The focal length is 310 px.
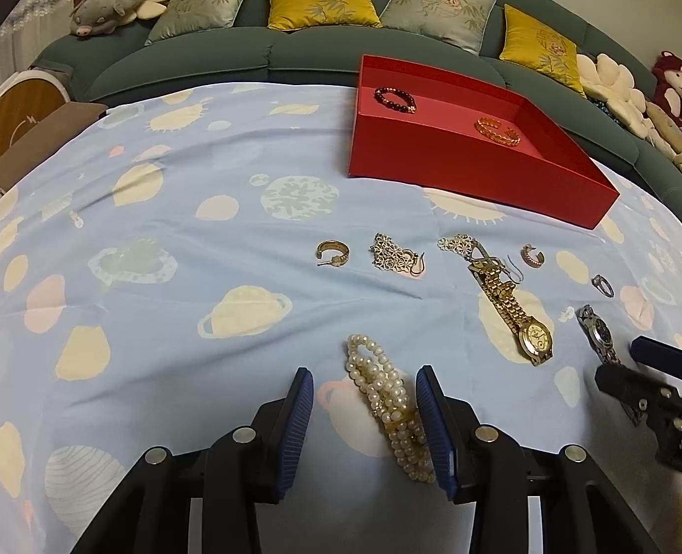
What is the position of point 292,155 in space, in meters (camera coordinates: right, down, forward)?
(-0.039, -0.096, 0.229)

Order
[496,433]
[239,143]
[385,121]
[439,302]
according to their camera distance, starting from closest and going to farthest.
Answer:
1. [496,433]
2. [439,302]
3. [385,121]
4. [239,143]

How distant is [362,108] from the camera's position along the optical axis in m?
0.301

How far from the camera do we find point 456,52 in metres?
0.766

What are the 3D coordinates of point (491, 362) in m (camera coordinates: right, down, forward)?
(0.073, 0.041, 0.133)

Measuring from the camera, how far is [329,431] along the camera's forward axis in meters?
0.110

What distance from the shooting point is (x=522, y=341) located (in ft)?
0.452

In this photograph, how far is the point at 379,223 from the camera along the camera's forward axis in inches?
7.29

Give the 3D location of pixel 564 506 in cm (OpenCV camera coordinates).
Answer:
(5.1, 5.3, 4.1)

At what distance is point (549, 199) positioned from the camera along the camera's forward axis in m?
0.203

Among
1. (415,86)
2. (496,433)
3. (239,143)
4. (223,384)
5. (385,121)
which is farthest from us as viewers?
(415,86)

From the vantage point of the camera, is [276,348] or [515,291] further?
[515,291]

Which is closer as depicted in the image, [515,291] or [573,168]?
[515,291]

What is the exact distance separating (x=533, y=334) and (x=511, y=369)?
0.084 ft

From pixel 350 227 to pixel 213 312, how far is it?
0.091m

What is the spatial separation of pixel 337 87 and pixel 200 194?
25.6 centimetres

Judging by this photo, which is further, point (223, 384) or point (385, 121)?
point (385, 121)

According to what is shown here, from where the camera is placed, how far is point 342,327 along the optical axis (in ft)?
0.461

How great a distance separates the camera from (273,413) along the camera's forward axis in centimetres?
9.0

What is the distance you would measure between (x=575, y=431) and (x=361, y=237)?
16.4 cm

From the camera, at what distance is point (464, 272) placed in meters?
0.168

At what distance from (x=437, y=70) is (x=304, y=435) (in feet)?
1.384

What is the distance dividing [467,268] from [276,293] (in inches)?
4.26
